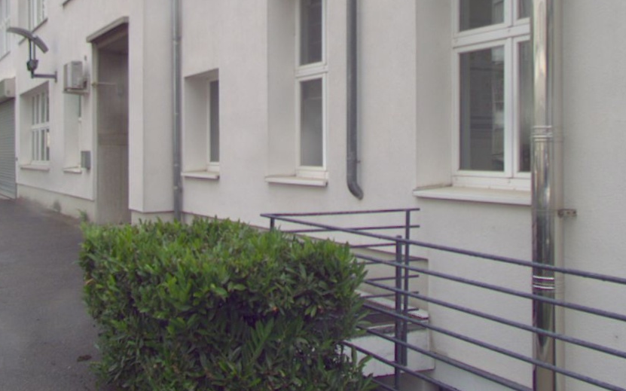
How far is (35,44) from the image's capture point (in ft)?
63.1

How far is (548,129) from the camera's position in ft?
16.4

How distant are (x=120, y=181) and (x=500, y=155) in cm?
871

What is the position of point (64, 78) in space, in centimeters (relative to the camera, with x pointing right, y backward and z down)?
(-555, -1617, -252)

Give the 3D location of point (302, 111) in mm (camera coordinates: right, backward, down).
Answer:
(-136, -9114, -993)

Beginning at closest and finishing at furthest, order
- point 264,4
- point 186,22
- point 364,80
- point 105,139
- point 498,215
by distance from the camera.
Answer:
point 498,215, point 364,80, point 264,4, point 186,22, point 105,139

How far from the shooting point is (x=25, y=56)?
20.5 meters

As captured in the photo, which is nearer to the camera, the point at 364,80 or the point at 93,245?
the point at 364,80

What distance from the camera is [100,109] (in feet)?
45.6

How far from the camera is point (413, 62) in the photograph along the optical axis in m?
6.51

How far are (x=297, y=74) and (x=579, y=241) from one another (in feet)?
15.3

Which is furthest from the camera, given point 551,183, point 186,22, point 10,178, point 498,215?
point 10,178

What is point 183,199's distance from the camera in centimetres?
1140

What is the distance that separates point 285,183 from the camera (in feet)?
28.1

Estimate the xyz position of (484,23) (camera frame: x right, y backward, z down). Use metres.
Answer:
(1.42, -6.40, -1.41)

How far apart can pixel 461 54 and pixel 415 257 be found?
68.6 inches

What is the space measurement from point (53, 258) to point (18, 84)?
1347cm

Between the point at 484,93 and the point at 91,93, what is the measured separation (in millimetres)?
8858

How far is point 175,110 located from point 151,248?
2.09 meters

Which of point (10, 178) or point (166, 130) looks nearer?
point (166, 130)

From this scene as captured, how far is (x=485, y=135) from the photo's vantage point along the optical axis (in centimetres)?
739

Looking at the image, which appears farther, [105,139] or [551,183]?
[105,139]

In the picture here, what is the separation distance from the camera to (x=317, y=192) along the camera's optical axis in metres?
8.01
